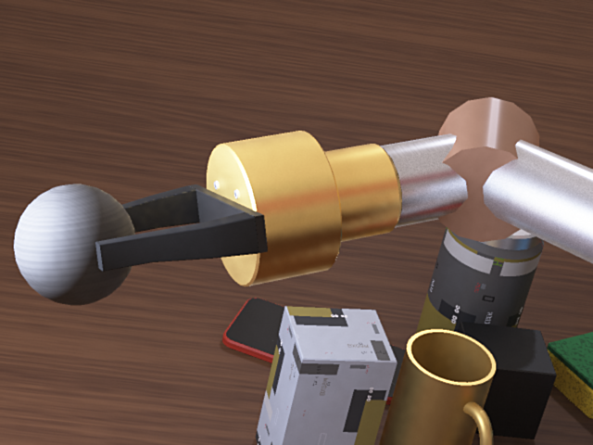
The ball at [70, 244] further away than the box at [327, 378]? Nope.
Which would the camera see as farther away: the point at [424, 226] or the point at [309, 398]? The point at [424, 226].
Which one is less deep in the scene, the point at [277, 348] or the point at [160, 16]? The point at [277, 348].
Compute the depth of the point at [182, 166] in camera coordinates. 5.0 feet.
